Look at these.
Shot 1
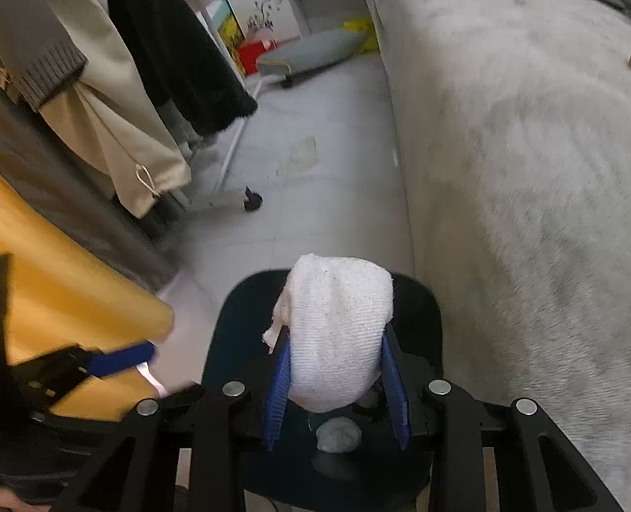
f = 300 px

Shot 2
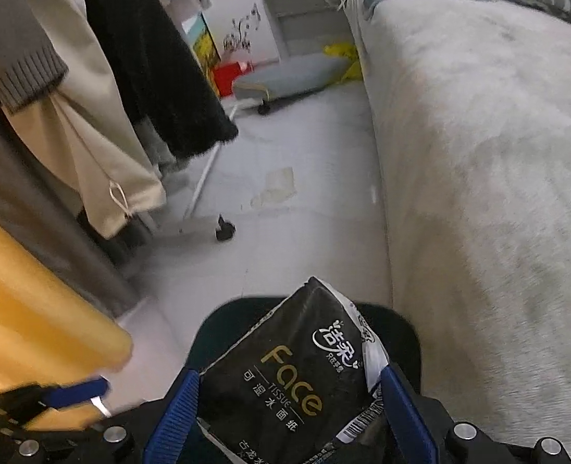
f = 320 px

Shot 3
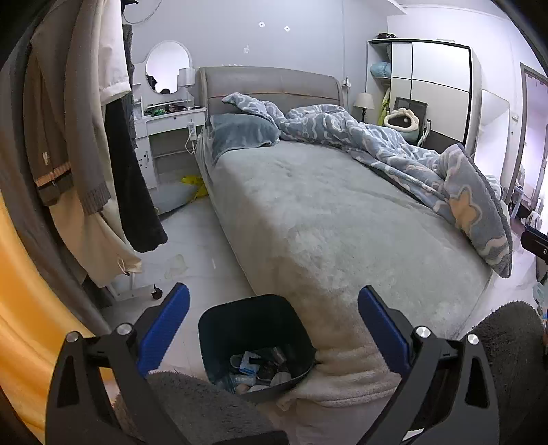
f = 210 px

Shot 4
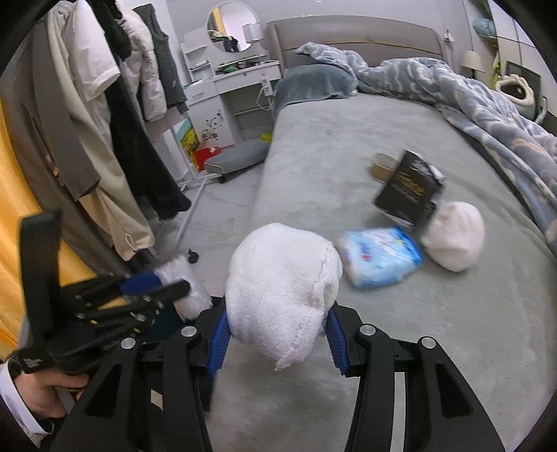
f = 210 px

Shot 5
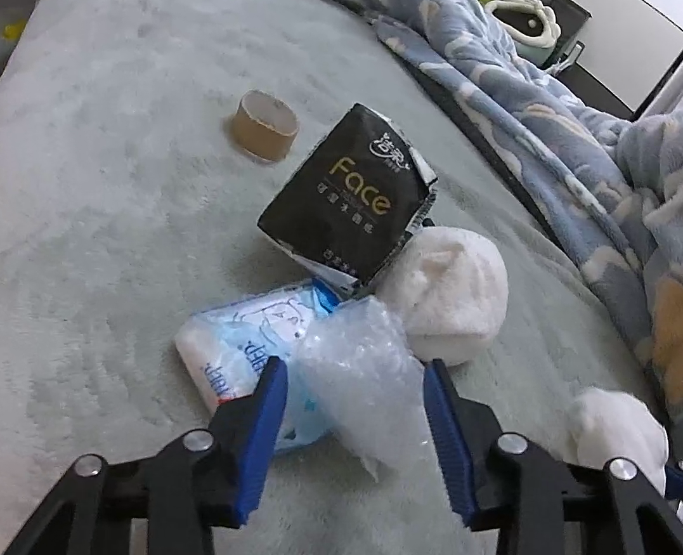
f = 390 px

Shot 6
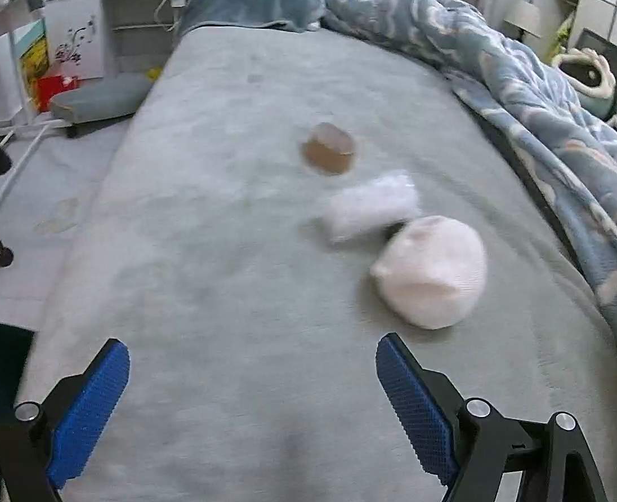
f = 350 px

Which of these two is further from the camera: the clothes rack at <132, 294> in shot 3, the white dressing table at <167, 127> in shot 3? white dressing table
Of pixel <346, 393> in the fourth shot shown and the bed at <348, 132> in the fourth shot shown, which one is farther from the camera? bed at <348, 132> in the fourth shot shown
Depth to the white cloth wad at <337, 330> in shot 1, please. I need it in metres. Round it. 0.10
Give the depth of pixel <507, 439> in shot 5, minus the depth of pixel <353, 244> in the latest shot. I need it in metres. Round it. -0.16
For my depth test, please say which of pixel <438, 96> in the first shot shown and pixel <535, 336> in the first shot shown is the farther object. pixel <438, 96> in the first shot shown
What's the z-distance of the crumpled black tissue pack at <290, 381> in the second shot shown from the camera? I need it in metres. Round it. 0.10
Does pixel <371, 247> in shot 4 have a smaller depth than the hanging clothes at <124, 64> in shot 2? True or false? true
